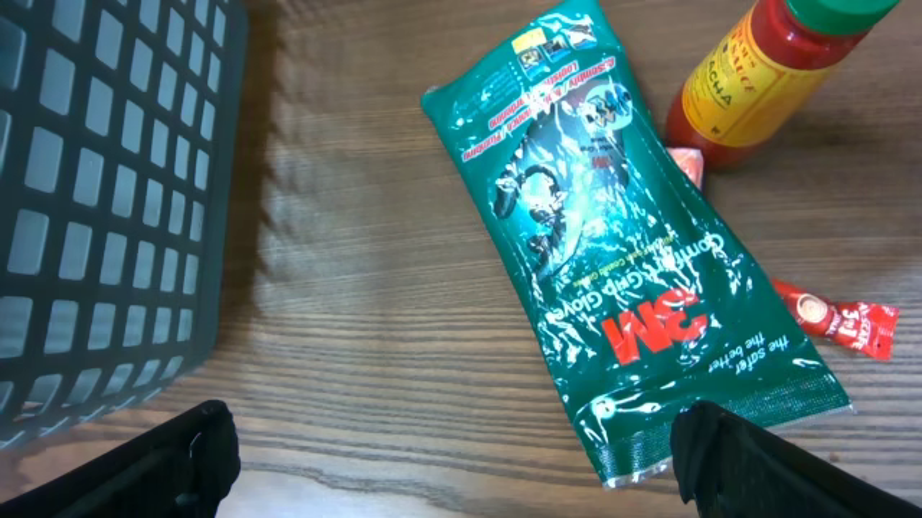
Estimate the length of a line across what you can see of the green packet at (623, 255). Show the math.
Actual span ~ 12.6 cm
Edges: (529, 315), (707, 203)
Apparent span = sqrt((707 - 529)**2 + (315 - 203)**2) = 210 px
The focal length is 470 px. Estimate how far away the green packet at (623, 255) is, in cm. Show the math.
Depth = focal length * actual span / apparent span = 470 * 12.6 / 210 = 28.2 cm
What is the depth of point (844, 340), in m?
0.284
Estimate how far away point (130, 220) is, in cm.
25.2
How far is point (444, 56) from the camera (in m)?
0.365
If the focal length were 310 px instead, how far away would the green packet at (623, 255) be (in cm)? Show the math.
Depth = focal length * actual span / apparent span = 310 * 12.6 / 210 = 18.6 cm
